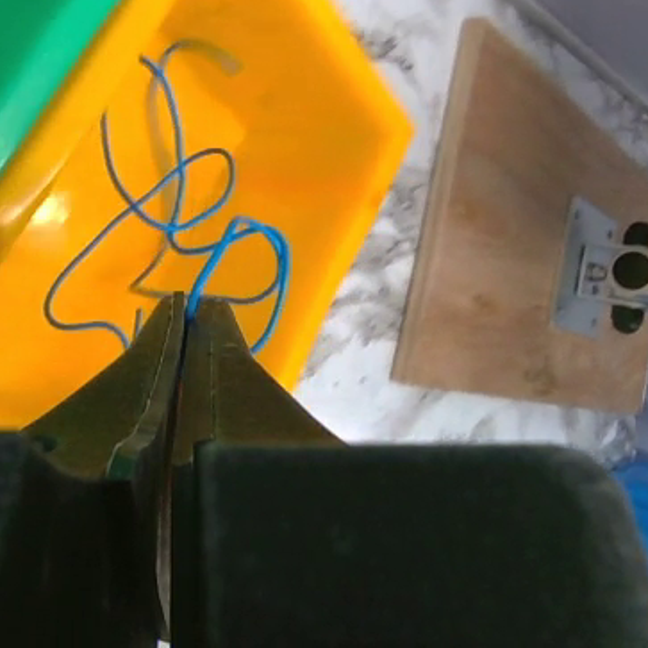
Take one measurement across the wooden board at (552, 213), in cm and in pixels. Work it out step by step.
Real size ≈ 21.5 cm
Endpoints: (515, 397), (574, 106)
Size in pixels = √((574 - 515)² + (397 - 106)²) = 297 px
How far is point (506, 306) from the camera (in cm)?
46.6
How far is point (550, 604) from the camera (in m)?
0.03
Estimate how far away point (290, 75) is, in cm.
24.4
